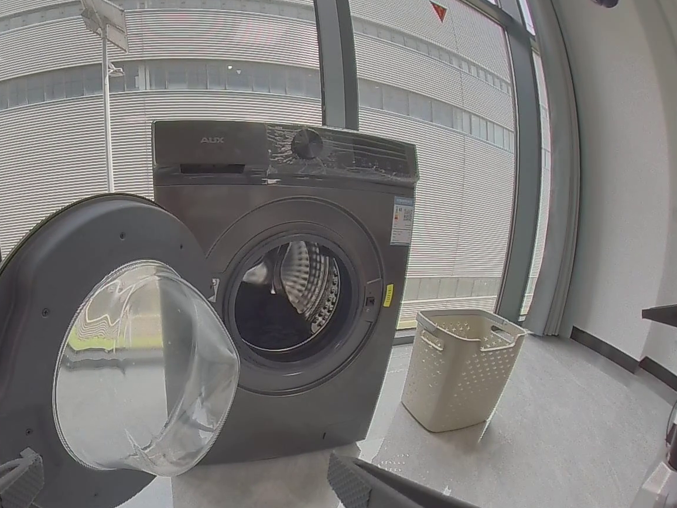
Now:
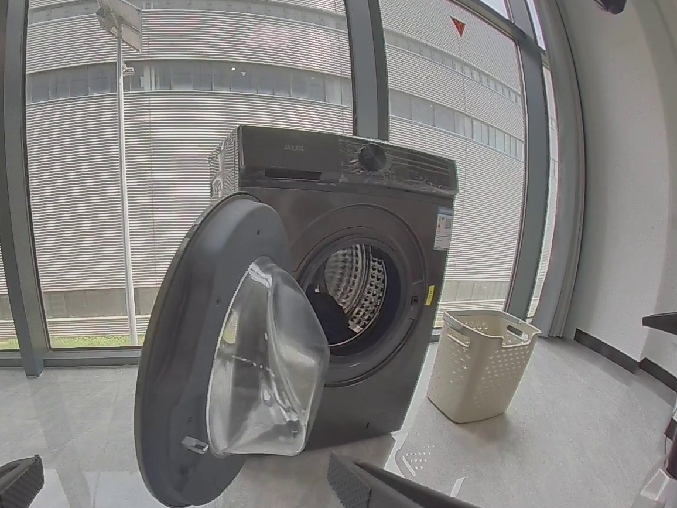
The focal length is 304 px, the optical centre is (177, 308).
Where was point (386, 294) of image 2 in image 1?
[339, 295]
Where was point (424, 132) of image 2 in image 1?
[400, 122]
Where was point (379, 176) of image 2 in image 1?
[316, 164]
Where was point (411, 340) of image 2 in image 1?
[369, 344]
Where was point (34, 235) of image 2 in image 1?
out of view
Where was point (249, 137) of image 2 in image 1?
[162, 131]
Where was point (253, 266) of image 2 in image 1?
[124, 270]
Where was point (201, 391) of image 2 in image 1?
[39, 401]
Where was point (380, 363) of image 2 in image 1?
[334, 369]
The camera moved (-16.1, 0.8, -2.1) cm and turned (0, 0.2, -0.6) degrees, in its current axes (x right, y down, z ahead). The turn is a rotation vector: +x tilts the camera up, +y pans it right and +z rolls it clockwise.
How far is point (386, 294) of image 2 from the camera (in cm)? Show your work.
Same point in image 1: (339, 295)
Lens distortion: too large to triangulate
Depth by eye ≈ 70.6 cm
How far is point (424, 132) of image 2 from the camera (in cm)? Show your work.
Same point in image 1: (400, 122)
Lens distortion: too large to triangulate
Depth by eye ≈ 102.5 cm
